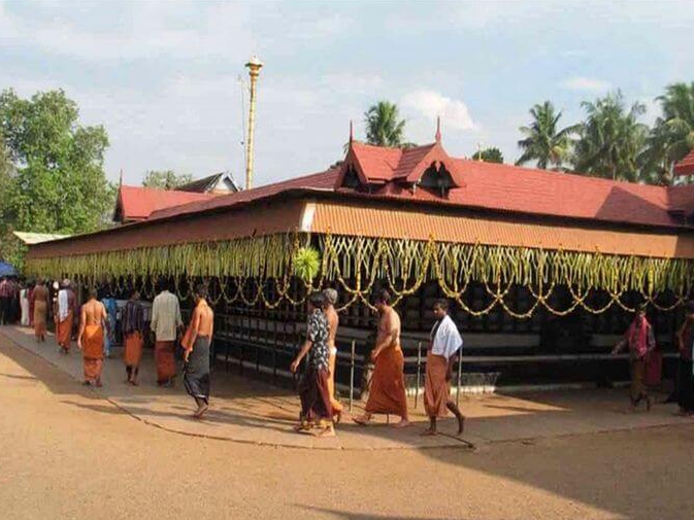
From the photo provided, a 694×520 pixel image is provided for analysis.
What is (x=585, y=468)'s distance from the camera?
8.01 metres

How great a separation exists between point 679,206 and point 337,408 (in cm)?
1707

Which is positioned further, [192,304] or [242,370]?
[192,304]

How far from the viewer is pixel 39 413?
402 inches

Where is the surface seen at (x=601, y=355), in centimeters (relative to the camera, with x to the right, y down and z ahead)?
(490, 185, 1462)

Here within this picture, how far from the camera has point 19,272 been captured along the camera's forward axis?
39183 millimetres

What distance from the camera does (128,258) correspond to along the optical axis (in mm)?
16113

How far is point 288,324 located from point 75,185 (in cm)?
3126

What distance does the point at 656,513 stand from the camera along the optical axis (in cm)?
633

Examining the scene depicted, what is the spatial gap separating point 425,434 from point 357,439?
91cm

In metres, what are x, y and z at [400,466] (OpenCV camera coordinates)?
(0.55, 2.13, 7.83)

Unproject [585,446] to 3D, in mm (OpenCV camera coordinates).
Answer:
(2893, 2267, 9223)

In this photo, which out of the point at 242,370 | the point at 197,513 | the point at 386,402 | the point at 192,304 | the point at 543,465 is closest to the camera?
the point at 197,513

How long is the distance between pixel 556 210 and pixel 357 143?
5.83m

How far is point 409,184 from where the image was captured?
19380 millimetres

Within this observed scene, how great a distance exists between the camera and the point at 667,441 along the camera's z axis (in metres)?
9.66

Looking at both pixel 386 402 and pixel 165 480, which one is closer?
pixel 165 480

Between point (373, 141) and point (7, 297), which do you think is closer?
point (7, 297)

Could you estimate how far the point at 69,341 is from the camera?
18.1 meters

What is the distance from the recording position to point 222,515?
19.2 ft

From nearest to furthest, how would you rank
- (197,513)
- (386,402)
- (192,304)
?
1. (197,513)
2. (386,402)
3. (192,304)

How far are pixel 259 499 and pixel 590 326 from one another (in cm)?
1105

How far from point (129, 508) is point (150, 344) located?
14448 mm
